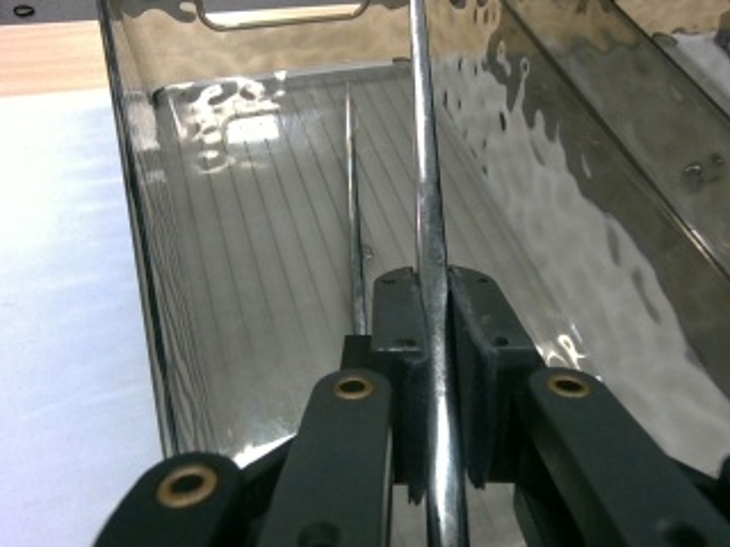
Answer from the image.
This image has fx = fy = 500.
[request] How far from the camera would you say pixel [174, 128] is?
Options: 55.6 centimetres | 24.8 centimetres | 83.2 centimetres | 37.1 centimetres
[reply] 24.8 centimetres
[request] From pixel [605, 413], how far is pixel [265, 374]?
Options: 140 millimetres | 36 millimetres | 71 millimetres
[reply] 140 millimetres
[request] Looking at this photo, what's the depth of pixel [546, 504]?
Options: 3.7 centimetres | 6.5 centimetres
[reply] 6.5 centimetres
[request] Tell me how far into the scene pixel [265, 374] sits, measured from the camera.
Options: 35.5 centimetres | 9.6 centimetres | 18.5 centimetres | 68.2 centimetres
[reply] 18.5 centimetres
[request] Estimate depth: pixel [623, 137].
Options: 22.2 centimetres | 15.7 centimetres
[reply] 22.2 centimetres
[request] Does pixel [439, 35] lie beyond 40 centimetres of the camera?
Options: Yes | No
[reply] No
